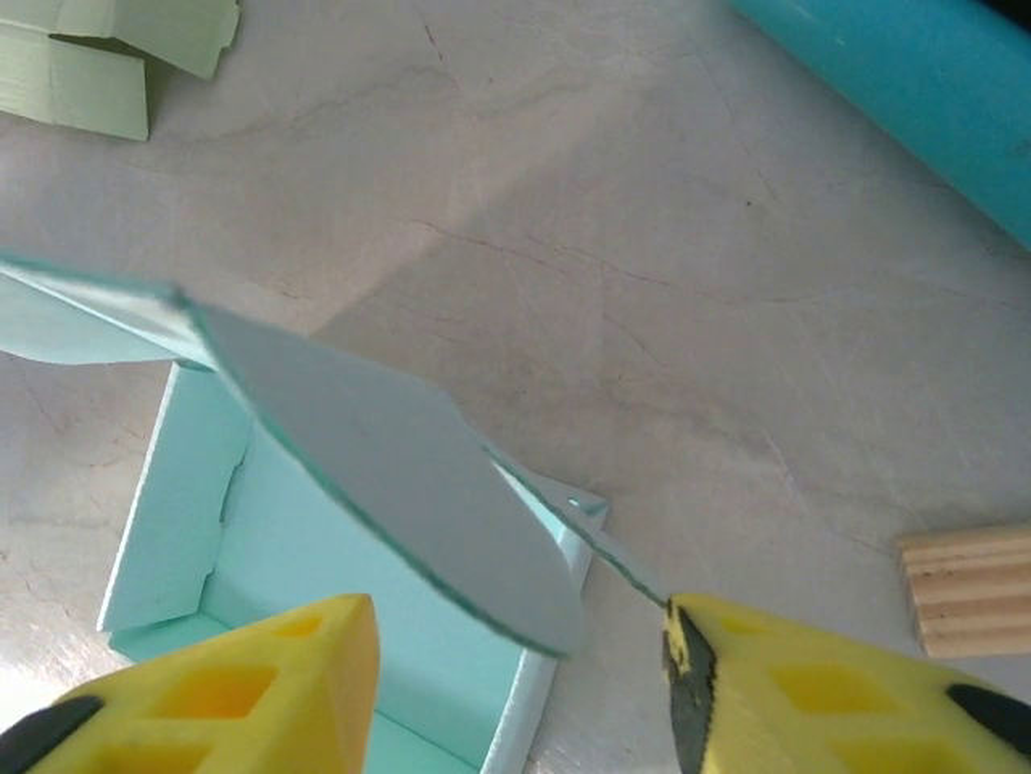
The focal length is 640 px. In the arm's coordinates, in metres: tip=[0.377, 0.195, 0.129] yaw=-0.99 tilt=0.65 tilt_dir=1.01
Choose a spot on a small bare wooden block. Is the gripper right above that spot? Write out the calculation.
Small bare wooden block: pixel (968, 576)
Where the gripper would land: (625, 542)
Error right in the image ≈ 0.089 m
Error up in the image ≈ -0.005 m
Image right, in the arm's axes = (cos(yaw), sin(yaw)) = (cos(-0.99), sin(-0.99)) = (0.549, -0.836)
Image up, in the arm's axes = (-sin(yaw), cos(yaw)) = (0.836, 0.549)
Move = error right * image right + error up * image up = 0.089 * (0.549, -0.836) + (-0.005) * (0.836, 0.549) = (0.045, -0.077) m
Goal = tip + move = (0.377, 0.195) + (0.045, -0.077) = (0.422, 0.118) m
Distance to move = sqrt(0.045^2 + (-0.077)^2) = 0.089 m
Lined up (within 0.02 m)? 0.089 >= 0.02, so no
